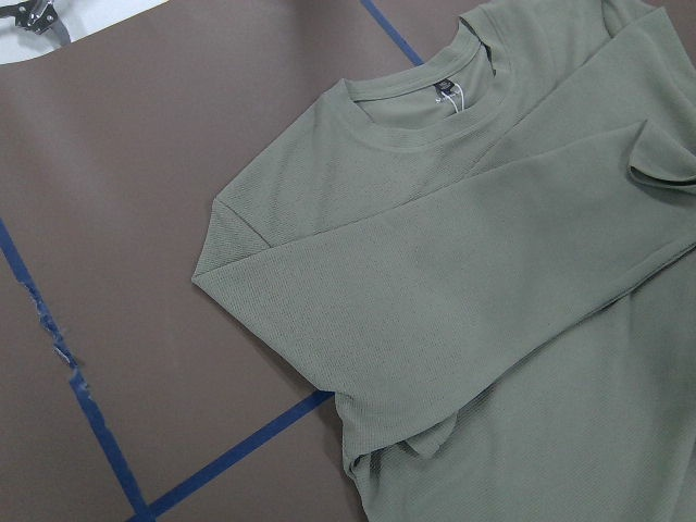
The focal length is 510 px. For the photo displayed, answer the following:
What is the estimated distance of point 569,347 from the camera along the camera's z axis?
0.405 metres

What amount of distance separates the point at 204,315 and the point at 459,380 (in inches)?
7.95

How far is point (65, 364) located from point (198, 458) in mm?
122

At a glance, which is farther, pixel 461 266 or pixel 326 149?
pixel 326 149

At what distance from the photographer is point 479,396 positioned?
0.389 meters

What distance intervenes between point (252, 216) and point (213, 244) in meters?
0.039

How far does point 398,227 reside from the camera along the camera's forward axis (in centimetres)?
43.2

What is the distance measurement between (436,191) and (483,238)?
0.190ft

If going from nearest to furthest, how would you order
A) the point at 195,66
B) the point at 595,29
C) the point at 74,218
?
the point at 74,218 → the point at 195,66 → the point at 595,29

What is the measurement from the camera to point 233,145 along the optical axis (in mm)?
450

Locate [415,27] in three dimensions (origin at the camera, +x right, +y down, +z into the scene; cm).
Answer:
(6.8, -23.8, 51.0)

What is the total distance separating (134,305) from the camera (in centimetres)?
39.5

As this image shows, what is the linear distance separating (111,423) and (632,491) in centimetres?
38.3

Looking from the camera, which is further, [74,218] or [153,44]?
[153,44]

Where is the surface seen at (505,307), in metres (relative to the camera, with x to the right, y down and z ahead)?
(0.126, 0.035, 0.408)

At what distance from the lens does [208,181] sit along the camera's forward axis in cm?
43.6

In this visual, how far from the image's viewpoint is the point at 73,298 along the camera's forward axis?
0.393 meters

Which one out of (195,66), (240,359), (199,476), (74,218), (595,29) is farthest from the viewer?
(595,29)

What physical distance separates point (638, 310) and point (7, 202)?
0.530 metres

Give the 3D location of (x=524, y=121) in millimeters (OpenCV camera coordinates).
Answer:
(166, -135, 476)

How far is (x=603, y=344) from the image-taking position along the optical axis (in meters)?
0.406

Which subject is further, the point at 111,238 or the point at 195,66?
the point at 195,66

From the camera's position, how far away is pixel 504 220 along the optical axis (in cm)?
43.7
